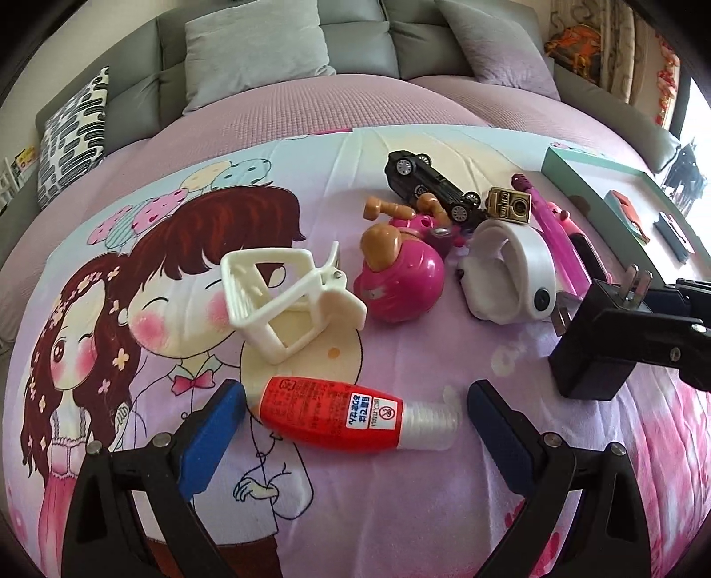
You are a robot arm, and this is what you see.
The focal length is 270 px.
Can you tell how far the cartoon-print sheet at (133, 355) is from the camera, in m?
0.119 m.
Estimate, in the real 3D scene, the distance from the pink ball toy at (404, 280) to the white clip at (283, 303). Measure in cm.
4.7 cm.
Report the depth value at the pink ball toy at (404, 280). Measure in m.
0.104 m.
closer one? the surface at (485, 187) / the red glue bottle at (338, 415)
The red glue bottle at (338, 415).
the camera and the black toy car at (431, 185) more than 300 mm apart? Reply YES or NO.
NO.
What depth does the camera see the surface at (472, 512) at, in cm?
7.8 cm.
